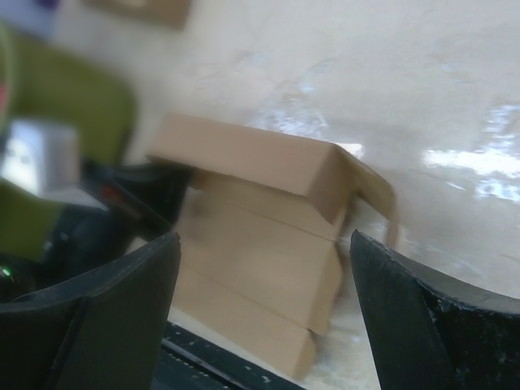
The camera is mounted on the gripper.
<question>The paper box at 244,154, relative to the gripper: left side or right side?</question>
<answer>left</answer>
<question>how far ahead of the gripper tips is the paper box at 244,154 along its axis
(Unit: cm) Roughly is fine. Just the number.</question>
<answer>11</answer>
